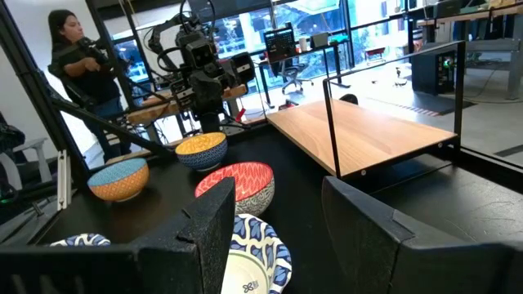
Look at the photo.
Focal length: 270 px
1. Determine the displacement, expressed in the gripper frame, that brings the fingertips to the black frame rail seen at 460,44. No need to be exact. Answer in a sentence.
Getting the fingertips onto the black frame rail seen at 460,44 requires moving 256 millimetres right, 59 millimetres up and 282 millimetres forward.
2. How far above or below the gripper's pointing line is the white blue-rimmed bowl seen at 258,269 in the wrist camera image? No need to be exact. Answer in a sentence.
On the wrist cam picture, the white blue-rimmed bowl seen at 258,269 is away from where the fingers aim, vertically, by 179 millimetres down.
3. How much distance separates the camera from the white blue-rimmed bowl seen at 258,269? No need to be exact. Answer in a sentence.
The white blue-rimmed bowl seen at 258,269 has a depth from the camera of 296 millimetres.
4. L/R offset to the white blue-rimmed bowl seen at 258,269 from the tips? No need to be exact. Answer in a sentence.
To be in line with the white blue-rimmed bowl seen at 258,269, the fingertips should slide 13 millimetres left.
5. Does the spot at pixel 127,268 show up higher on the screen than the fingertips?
No.
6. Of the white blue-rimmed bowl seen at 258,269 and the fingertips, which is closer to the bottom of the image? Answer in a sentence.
The white blue-rimmed bowl seen at 258,269 is closer to the bottom edge than the fingertips.
